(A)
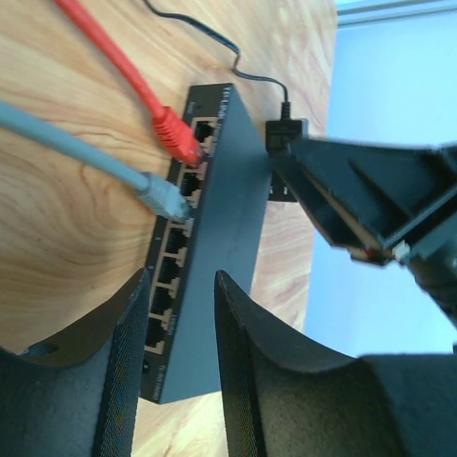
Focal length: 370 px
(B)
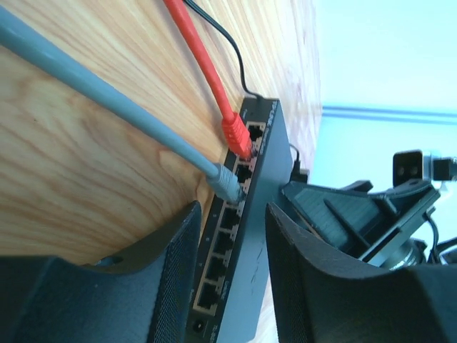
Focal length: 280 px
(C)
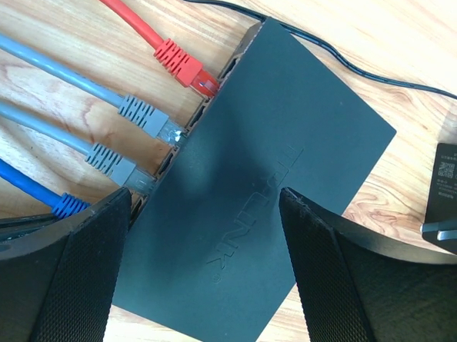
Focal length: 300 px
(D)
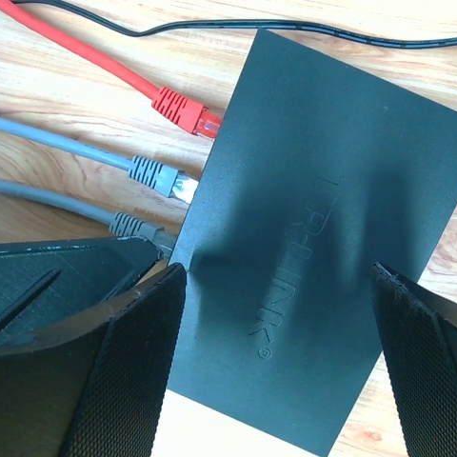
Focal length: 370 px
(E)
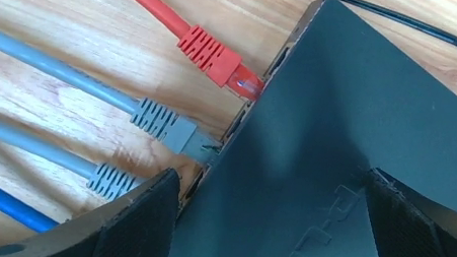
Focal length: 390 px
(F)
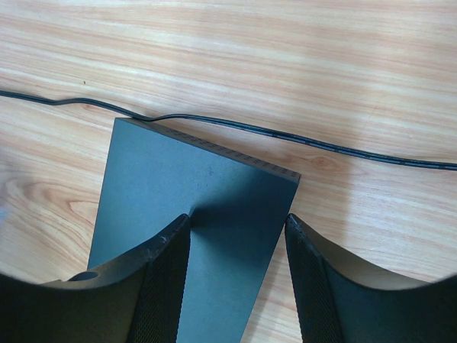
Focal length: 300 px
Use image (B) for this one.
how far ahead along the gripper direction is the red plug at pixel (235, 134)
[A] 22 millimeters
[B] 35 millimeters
B
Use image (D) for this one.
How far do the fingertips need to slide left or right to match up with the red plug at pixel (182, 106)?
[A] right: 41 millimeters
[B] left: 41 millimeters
B
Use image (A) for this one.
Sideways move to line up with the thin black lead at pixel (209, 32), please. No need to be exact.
right: 15 millimeters
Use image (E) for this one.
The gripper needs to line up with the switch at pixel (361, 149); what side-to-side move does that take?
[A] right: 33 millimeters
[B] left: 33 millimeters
A
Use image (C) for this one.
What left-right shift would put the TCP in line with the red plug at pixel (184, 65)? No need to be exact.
left: 10 millimeters
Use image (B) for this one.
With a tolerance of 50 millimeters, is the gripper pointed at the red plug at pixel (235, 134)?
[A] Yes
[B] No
A
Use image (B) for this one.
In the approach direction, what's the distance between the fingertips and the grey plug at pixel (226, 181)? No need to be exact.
9 millimeters
